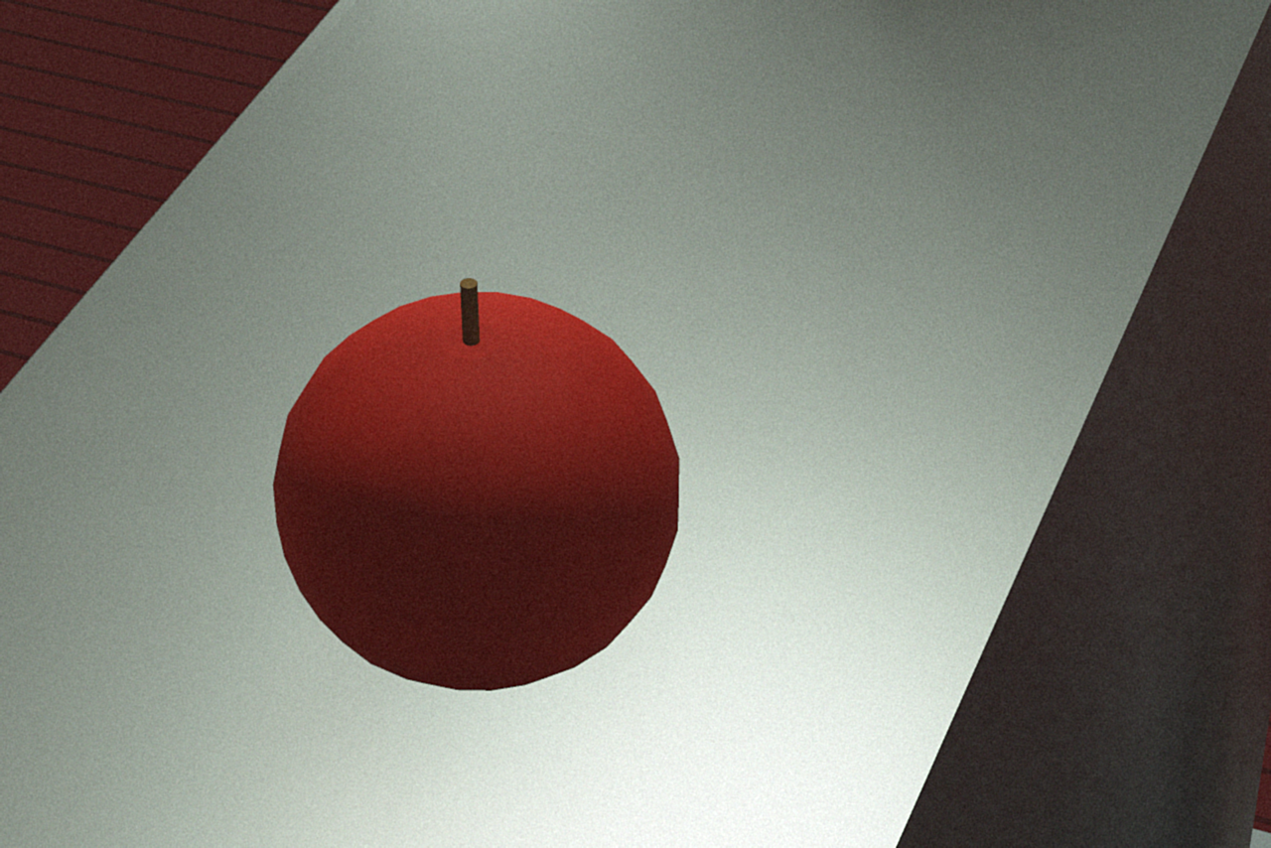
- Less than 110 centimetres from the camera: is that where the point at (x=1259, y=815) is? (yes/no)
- No.
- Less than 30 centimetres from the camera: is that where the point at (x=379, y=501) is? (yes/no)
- No.
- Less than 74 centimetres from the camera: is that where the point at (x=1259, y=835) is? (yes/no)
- No.
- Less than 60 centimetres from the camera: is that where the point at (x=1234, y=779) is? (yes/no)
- No.
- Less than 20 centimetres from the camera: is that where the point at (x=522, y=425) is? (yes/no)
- No.
